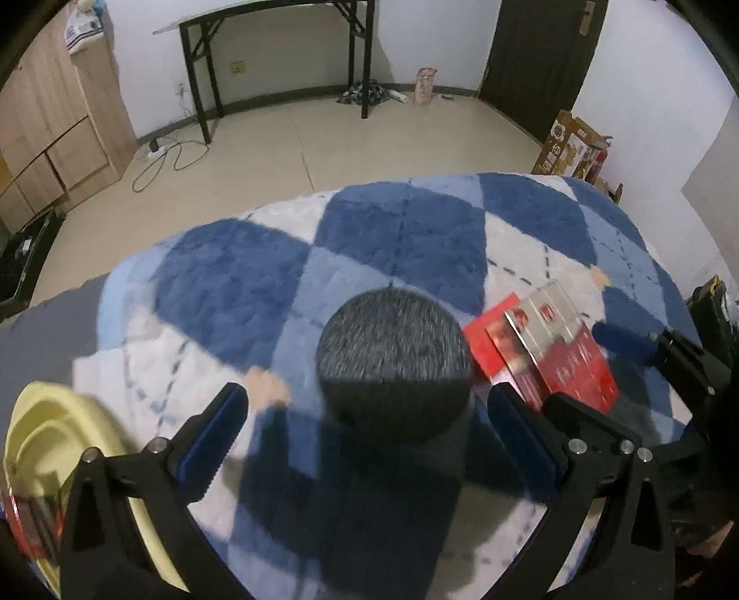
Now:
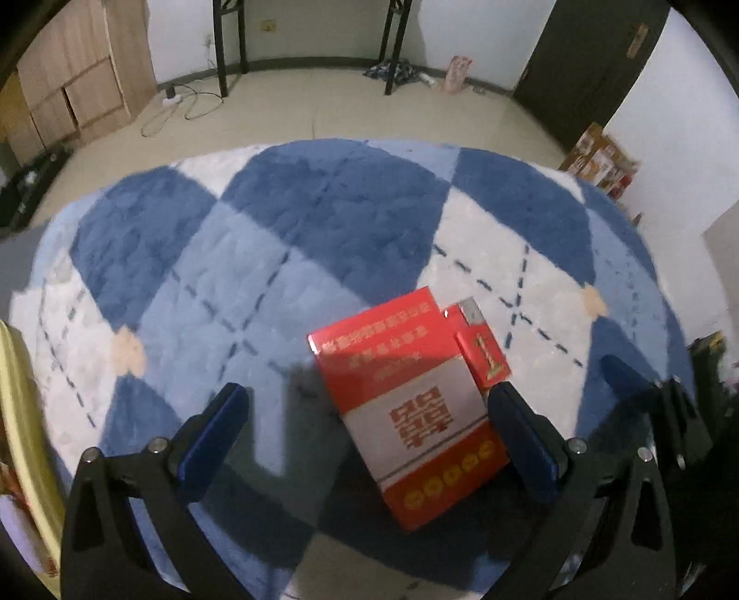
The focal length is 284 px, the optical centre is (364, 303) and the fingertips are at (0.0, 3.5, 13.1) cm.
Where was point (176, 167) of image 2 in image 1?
[248, 219]
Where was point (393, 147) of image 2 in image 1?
[433, 185]
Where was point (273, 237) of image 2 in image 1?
[376, 271]
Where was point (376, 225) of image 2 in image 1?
[446, 251]
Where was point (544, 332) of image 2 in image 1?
[570, 305]
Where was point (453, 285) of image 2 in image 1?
[506, 284]
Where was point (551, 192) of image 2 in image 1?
[550, 198]
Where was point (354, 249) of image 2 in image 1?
[437, 270]
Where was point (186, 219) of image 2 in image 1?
[287, 264]
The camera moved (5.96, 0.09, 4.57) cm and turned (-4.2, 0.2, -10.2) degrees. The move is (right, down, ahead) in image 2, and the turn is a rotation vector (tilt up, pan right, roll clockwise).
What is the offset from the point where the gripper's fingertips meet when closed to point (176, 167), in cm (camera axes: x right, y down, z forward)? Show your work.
In image 1: (248, 219)
Lens distortion: too large to triangulate
Estimated depth ≈ 15.7 cm
Right of the camera ≈ -13.9 cm
Down from the camera ≈ -10.0 cm
From the fingertips = (right, down, depth) - fingertips = (-13.9, -10.0, 15.7) - (0.0, 3.5, 13.1) = (-13.9, -13.5, 2.6) cm
Is that point where the fingertips would close? no
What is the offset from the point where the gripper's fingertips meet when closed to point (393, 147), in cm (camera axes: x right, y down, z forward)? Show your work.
In image 1: (433, 185)
Lens distortion: too large to triangulate
Estimated depth ≈ 17.8 cm
Right of the camera ≈ 2.0 cm
Down from the camera ≈ -11.0 cm
From the fingertips = (right, down, depth) - fingertips = (2.0, -11.0, 17.8) - (0.0, 3.5, 13.1) = (2.0, -14.5, 4.7) cm
Is that point where the fingertips would close? no
